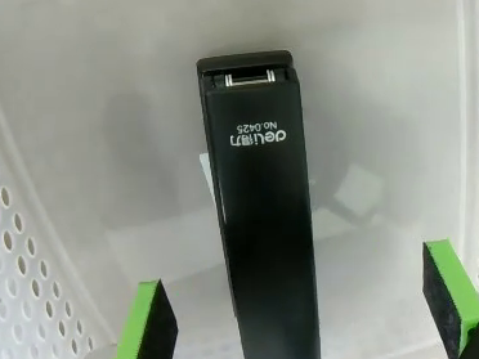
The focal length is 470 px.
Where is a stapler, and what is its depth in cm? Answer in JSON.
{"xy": [260, 207], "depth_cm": 13.6}
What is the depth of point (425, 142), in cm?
18.9
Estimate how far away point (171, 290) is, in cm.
19.9
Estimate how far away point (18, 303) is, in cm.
14.6
